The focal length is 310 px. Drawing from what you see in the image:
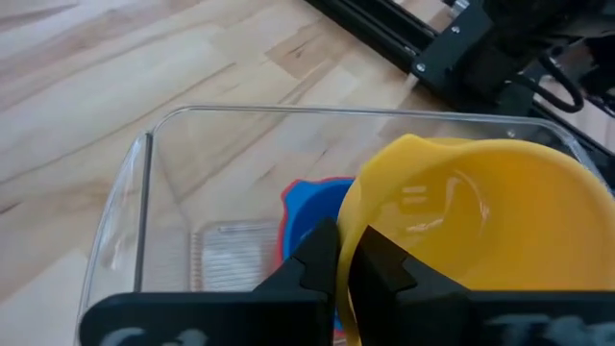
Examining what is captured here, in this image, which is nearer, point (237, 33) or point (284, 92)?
point (284, 92)

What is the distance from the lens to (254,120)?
258 millimetres

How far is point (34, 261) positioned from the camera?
17.2cm

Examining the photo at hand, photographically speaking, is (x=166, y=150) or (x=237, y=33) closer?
(x=166, y=150)

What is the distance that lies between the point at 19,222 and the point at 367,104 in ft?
0.90

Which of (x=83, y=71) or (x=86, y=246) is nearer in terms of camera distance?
(x=86, y=246)

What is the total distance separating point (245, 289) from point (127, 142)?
0.439ft

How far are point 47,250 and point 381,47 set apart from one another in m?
0.34

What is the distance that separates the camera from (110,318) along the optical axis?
0.117ft

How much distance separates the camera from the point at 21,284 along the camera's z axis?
0.17 meters

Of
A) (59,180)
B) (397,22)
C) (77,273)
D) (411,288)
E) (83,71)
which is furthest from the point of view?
(397,22)

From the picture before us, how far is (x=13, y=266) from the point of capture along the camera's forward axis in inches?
6.66

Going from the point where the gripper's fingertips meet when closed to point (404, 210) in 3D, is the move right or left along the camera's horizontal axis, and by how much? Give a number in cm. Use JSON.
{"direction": "right", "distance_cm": 2.6}

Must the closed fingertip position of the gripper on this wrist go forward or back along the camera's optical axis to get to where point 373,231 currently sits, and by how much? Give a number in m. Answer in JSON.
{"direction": "back", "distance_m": 0.019}

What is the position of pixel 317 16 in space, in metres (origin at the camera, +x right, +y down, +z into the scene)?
(0.008, -0.182, 0.353)

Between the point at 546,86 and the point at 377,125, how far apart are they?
24.6 cm

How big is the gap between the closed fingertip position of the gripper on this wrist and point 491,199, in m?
0.06

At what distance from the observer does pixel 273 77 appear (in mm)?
287

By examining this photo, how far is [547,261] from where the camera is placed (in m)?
0.11

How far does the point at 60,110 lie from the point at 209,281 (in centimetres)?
16.4

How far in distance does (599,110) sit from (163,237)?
1.789 ft

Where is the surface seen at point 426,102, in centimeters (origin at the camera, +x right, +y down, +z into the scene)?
(12.3, -7.8, 32.8)

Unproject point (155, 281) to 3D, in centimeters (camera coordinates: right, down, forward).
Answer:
(-9.2, 6.2, 18.3)

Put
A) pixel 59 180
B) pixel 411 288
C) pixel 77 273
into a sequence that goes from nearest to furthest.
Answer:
pixel 411 288, pixel 77 273, pixel 59 180

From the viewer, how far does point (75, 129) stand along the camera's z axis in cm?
21.5

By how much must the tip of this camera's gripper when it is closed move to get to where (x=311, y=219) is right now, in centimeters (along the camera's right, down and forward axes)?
(-0.9, 0.4, 5.8)

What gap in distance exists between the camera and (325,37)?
1.110ft
